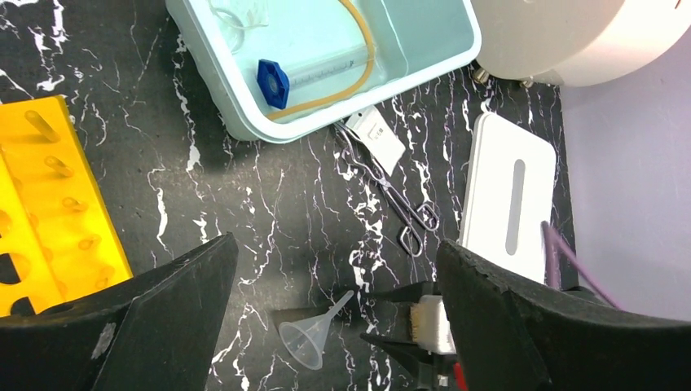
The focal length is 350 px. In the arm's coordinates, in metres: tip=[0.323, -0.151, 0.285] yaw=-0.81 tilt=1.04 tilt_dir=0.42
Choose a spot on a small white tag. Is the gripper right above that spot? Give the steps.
Small white tag: at (376, 134)
Where the gripper would land: (213, 231)
Offset right in the picture ≈ 0.203 m
Offset up in the picture ≈ 0.129 m
Picture right, in the arm's axes = (cos(yaw), sin(yaw)) = (cos(-0.81), sin(-0.81)) = (0.689, -0.724)
Picture up, in the arm's axes = (-sin(yaw), cos(yaw)) = (0.724, 0.689)
Move = offset right · picture right + offset up · picture up = 0.203 · (0.689, -0.724) + 0.129 · (0.724, 0.689) = (0.233, -0.058) m
Target = tip + move = (0.323, -0.151) + (0.233, -0.058) = (0.556, -0.209) m
Length of the move = √(0.233² + (-0.058)²) = 0.240 m
Lined up (within 0.02 m)? 0.240 ≥ 0.02, so no
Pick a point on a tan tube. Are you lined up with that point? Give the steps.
Tan tube: at (363, 77)
Where the gripper would land: (213, 231)
Offset right in the picture ≈ 0.185 m
Offset up in the picture ≈ 0.208 m
Picture right, in the arm's axes = (cos(yaw), sin(yaw)) = (cos(-0.81), sin(-0.81)) = (0.689, -0.724)
Picture up, in the arm's axes = (-sin(yaw), cos(yaw)) = (0.724, 0.689)
Move = offset right · picture right + offset up · picture up = 0.185 · (0.689, -0.724) + 0.208 · (0.724, 0.689) = (0.278, 0.009) m
Target = tip + move = (0.323, -0.151) + (0.278, 0.009) = (0.601, -0.142) m
Length of the move = √(0.278² + 0.009²) = 0.278 m
Lined up (within 0.02 m)? 0.278 ≥ 0.02, so no
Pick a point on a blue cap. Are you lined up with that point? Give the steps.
Blue cap: at (273, 83)
Where the gripper would land: (213, 231)
Offset right in the picture ≈ 0.052 m
Offset up in the picture ≈ 0.163 m
Picture right, in the arm's axes = (cos(yaw), sin(yaw)) = (cos(-0.81), sin(-0.81)) = (0.689, -0.724)
Picture up, in the arm's axes = (-sin(yaw), cos(yaw)) = (0.724, 0.689)
Move = offset right · picture right + offset up · picture up = 0.052 · (0.689, -0.724) + 0.163 · (0.724, 0.689) = (0.154, 0.075) m
Target = tip + move = (0.323, -0.151) + (0.154, 0.075) = (0.477, -0.076) m
Length of the move = √(0.154² + 0.075²) = 0.171 m
Lined up (within 0.02 m)? 0.171 ≥ 0.02, so no
